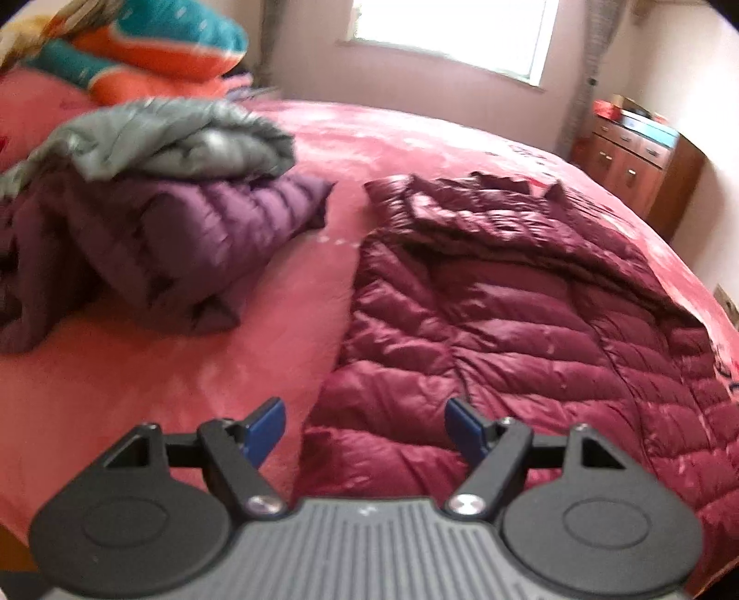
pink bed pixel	(x=208, y=360)
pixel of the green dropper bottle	Not in frame
